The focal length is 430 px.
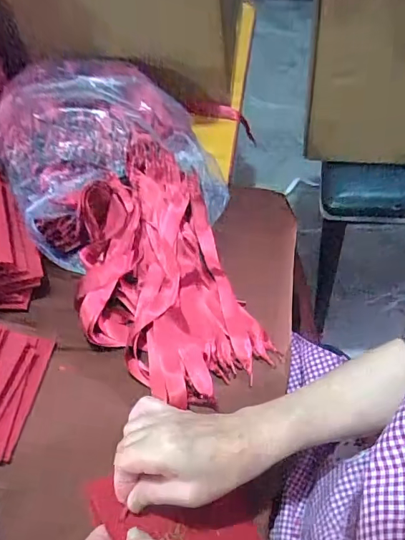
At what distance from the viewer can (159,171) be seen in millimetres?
583

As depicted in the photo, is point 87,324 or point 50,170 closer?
point 87,324

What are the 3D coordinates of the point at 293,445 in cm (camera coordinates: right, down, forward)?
(7.6, 14.9, 32.4)

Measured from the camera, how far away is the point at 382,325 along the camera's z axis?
3.406ft

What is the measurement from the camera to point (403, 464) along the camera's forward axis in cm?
25.0

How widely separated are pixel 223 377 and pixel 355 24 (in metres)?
0.453

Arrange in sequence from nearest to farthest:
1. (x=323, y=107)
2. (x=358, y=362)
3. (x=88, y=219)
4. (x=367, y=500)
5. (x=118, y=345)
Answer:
(x=367, y=500), (x=358, y=362), (x=118, y=345), (x=88, y=219), (x=323, y=107)

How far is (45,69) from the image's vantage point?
703mm

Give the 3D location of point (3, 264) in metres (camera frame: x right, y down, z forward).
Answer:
(-0.217, 0.007, 0.519)

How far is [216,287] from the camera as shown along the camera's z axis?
51.7 centimetres

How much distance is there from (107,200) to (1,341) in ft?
0.665

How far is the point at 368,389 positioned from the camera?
0.349m

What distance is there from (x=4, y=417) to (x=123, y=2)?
88.4 centimetres

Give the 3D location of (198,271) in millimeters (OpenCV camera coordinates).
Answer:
(0, 12, 524)

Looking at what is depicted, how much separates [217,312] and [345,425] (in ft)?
0.676

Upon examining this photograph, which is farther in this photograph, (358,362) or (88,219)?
(88,219)

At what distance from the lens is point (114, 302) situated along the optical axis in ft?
1.713

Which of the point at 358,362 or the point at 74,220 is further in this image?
the point at 74,220

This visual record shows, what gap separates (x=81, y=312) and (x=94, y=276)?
45 mm

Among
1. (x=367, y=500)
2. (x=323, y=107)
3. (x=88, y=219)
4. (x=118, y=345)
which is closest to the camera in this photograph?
(x=367, y=500)

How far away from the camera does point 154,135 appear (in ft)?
2.045

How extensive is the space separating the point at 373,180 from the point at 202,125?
0.305 m

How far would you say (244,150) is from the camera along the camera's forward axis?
136.4 centimetres
